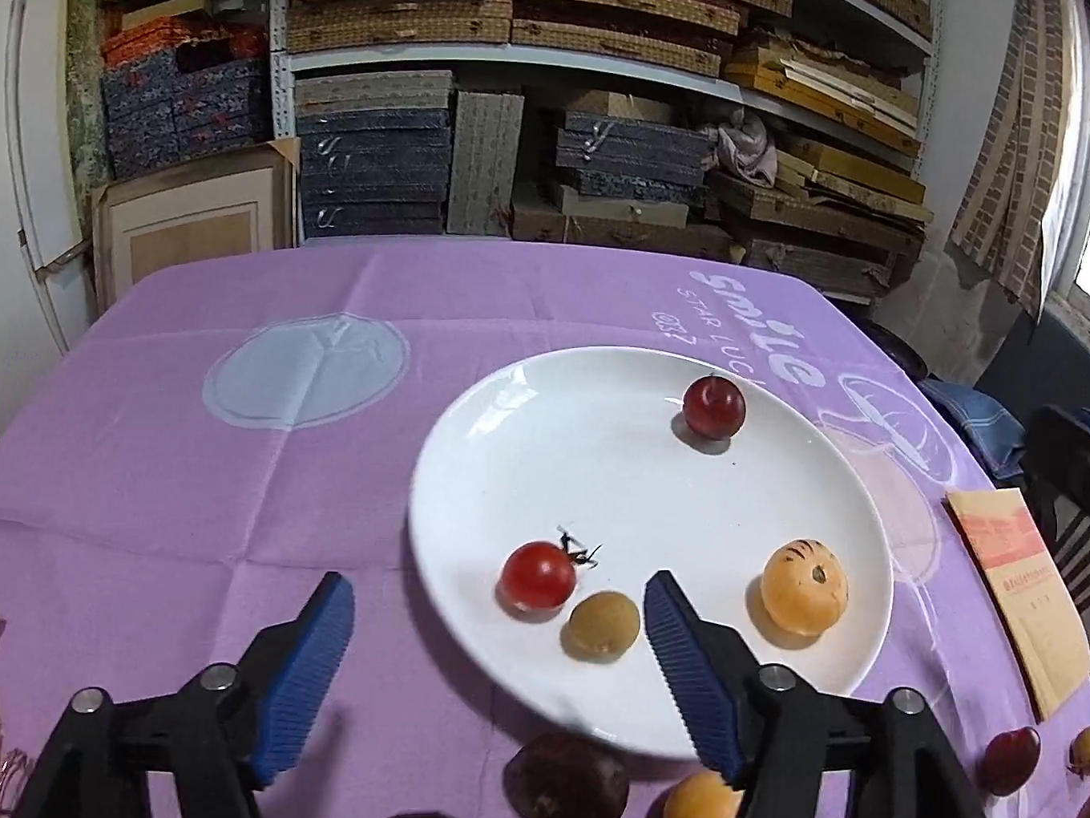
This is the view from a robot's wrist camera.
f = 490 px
If the small tan round fruit at x=802, y=582 tows the red cherry tomato at x=539, y=575 behind it, which way is the pair heading in the image, right or left?
Answer:
Right
Panning which way, left or right, would carry the small tan round fruit at x=802, y=582 out of view before it ever reaches the centre?
Answer:
Left
